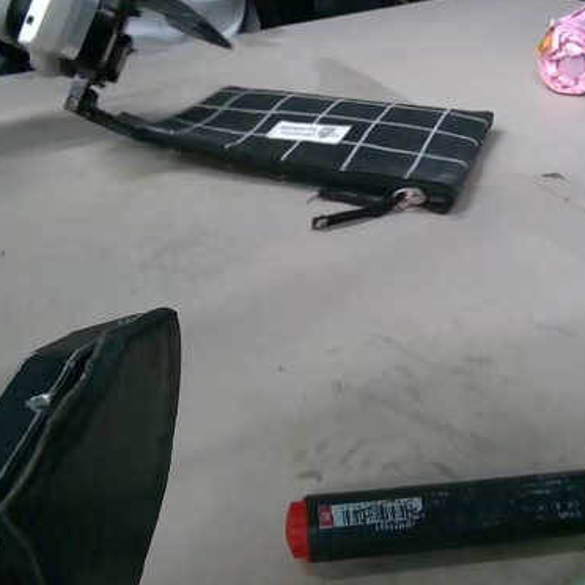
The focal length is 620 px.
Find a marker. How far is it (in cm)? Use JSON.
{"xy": [522, 508], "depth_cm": 17.9}
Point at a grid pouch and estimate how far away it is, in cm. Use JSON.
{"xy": [375, 158], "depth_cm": 36.9}
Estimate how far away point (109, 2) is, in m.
0.409
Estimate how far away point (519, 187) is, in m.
0.365
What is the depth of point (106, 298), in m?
0.298
